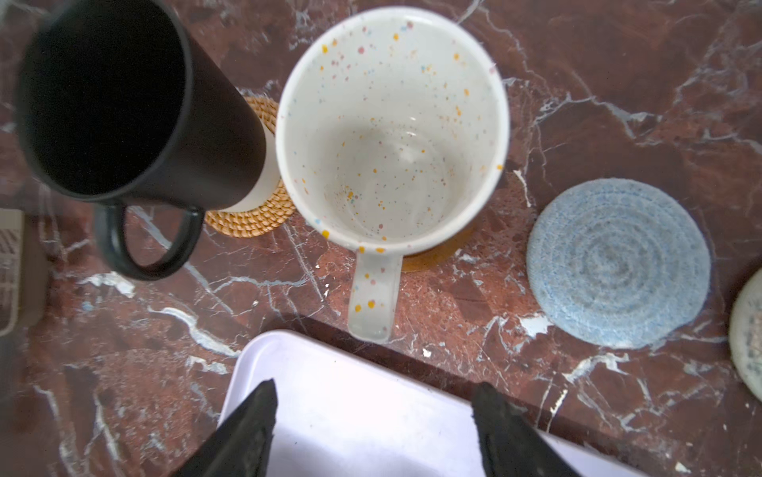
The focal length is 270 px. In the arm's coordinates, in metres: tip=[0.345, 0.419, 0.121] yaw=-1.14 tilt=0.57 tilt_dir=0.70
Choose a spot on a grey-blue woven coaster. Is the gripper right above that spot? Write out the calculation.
Grey-blue woven coaster: at (620, 264)
Where the gripper would land: (391, 324)
Offset right in the image ≈ 0.153 m
Offset up in the image ≈ 0.042 m
Image right, in the arm's axes = (cos(yaw), sin(yaw)) = (cos(-1.14), sin(-1.14)) = (0.418, -0.909)
Image up, in the arm's axes = (-sin(yaw), cos(yaw)) = (0.909, 0.418)
Move = offset right × image right + offset up × image up = 0.153 × (0.418, -0.909) + 0.042 × (0.909, 0.418) = (0.102, -0.122) m
Goal = tip + move = (0.345, 0.419) + (0.102, -0.122) = (0.447, 0.297) m
Distance to move = √(0.102² + (-0.122)²) = 0.159 m
Lined up (within 0.02 m)? 0.159 ≥ 0.02, so no
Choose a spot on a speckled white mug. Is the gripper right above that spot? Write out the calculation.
Speckled white mug: at (393, 133)
Where the gripper would land: (391, 324)
Offset right in the image ≈ 0.004 m
Offset up in the image ≈ 0.127 m
Image right, in the arm's axes = (cos(yaw), sin(yaw)) = (cos(-1.14), sin(-1.14)) = (0.418, -0.909)
Image up, in the arm's axes = (-sin(yaw), cos(yaw)) = (0.909, 0.418)
Move = offset right × image right + offset up × image up = 0.004 × (0.418, -0.909) + 0.127 × (0.909, 0.418) = (0.117, 0.049) m
Goal = tip + move = (0.345, 0.419) + (0.117, 0.049) = (0.462, 0.468) m
Distance to move = √(0.117² + 0.049²) = 0.127 m
Lined up (within 0.02 m)? 0.127 ≥ 0.02, so no
